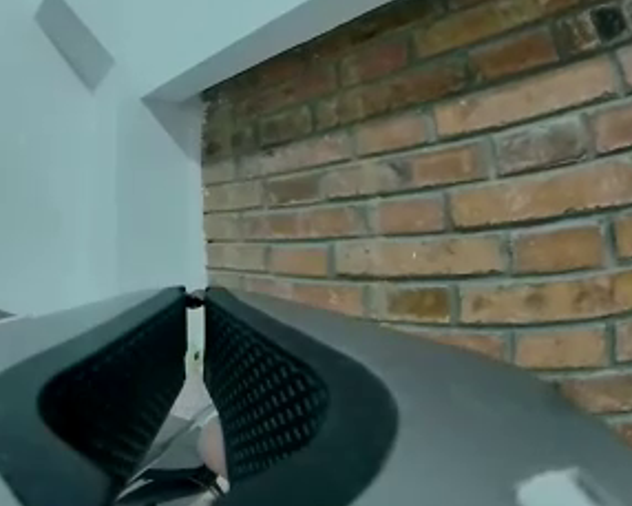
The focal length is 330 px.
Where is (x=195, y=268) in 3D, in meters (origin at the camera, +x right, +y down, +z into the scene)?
(-0.247, 0.042, 0.692)

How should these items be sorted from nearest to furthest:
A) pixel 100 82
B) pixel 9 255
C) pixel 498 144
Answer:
pixel 498 144 < pixel 9 255 < pixel 100 82

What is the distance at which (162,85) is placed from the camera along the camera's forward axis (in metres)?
0.510

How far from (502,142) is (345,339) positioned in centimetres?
42.1

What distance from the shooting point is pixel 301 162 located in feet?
1.858

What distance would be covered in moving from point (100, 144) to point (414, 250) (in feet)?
2.009

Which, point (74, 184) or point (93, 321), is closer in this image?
point (93, 321)

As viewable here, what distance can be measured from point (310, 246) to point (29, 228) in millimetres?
525

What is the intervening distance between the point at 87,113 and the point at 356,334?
0.735 meters

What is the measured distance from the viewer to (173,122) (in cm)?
63.7

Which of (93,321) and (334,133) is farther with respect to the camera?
(334,133)

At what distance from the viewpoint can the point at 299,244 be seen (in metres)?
0.583

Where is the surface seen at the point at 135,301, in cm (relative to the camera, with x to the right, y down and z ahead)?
(-5.1, 1.7, 9.2)

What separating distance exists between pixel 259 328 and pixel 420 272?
422 millimetres

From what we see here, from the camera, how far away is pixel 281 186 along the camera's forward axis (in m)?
0.594

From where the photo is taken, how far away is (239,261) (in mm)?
661

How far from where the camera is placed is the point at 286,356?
3.27 inches

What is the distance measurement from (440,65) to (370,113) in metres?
0.125

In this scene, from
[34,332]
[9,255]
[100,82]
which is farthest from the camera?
[100,82]

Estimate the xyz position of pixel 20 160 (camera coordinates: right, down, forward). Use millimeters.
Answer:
(-557, -138, 459)

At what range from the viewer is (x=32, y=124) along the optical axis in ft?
1.524

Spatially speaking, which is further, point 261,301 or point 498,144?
point 498,144

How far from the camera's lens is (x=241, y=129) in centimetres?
63.3
